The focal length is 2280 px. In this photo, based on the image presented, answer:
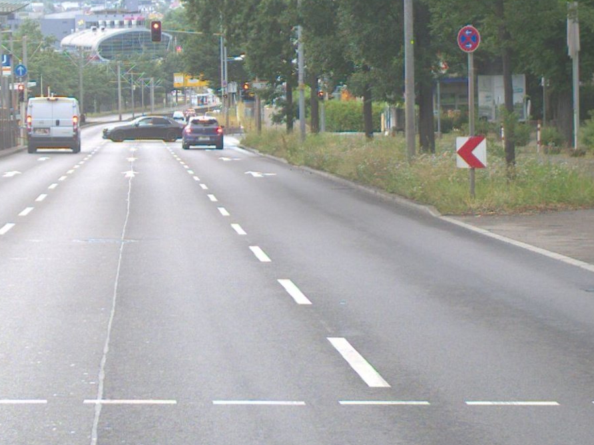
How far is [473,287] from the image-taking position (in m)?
21.5

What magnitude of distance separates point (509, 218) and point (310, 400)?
22149 millimetres

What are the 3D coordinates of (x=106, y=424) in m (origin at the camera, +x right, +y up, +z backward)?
(-0.98, -1.03, -11.76)

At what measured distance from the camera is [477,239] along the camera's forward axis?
97.4 feet

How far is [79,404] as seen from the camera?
12.5 m

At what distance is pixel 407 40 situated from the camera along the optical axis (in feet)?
160

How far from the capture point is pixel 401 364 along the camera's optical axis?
48.6 feet

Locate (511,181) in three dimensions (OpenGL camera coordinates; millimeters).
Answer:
(3535, 665, -37962)

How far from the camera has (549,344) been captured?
1615 centimetres

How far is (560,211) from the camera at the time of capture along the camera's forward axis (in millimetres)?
36183

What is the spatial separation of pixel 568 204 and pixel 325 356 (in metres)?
22.6

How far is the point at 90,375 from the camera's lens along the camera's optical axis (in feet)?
46.3

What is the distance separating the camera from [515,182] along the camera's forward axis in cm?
3806

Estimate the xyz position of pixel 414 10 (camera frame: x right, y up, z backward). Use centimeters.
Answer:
(255, 457, -4956)
